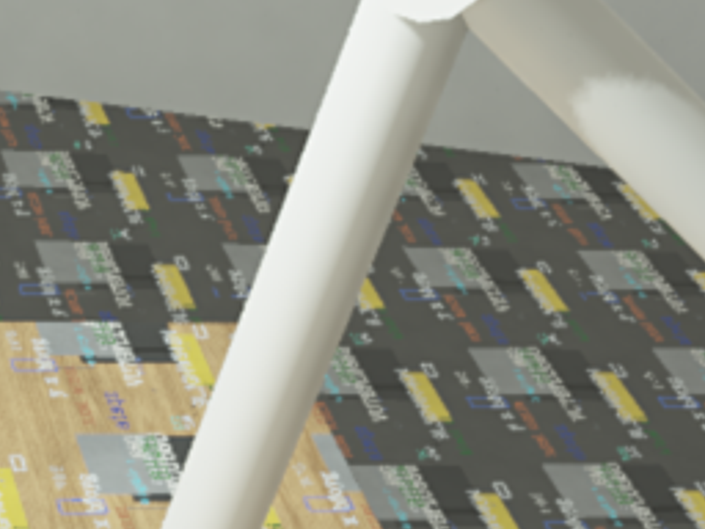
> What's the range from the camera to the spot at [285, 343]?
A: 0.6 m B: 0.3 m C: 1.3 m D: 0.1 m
C: 1.3 m
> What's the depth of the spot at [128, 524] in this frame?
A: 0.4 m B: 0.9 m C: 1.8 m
C: 1.8 m
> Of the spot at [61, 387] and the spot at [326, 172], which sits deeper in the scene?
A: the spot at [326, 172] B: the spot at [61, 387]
B: the spot at [61, 387]
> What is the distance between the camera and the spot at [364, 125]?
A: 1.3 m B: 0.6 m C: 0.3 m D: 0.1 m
A: 1.3 m
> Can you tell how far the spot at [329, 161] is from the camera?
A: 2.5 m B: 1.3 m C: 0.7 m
B: 1.3 m
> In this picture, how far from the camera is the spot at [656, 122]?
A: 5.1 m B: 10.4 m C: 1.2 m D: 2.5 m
C: 1.2 m
